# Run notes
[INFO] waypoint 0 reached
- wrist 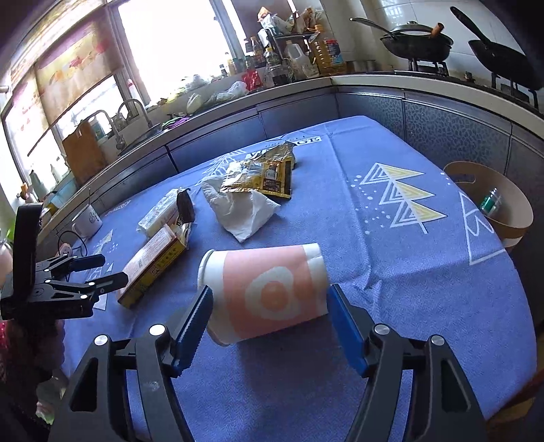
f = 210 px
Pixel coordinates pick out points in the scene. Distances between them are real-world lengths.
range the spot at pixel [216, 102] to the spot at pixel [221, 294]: 117.2 cm
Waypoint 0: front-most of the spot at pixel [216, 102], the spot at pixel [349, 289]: The spot at pixel [349, 289]
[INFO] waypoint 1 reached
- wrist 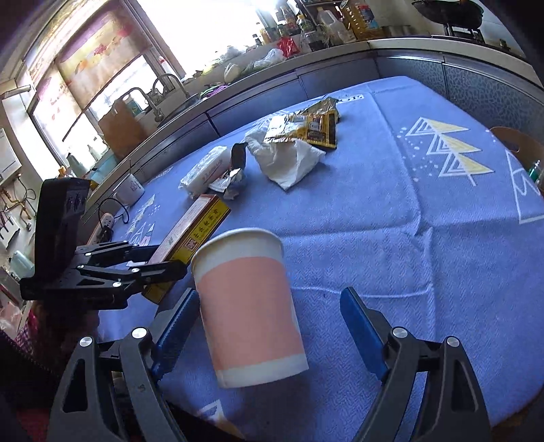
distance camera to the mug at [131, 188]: 56.5 cm
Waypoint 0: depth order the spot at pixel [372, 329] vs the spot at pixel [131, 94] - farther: The spot at pixel [131, 94]
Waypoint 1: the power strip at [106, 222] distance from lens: 55.8 cm
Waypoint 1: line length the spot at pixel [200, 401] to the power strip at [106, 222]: 69.2 cm
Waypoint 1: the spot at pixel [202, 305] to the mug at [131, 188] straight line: 63.9 cm
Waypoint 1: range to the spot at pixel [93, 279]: 11.8 cm
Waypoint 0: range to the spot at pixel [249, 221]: 25.1 cm
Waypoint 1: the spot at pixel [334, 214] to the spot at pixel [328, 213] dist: 0.5 cm
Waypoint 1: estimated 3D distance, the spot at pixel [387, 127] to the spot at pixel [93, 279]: 35.5 cm
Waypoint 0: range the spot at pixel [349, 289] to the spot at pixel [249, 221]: 14.3 cm
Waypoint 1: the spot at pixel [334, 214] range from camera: 17.6 cm
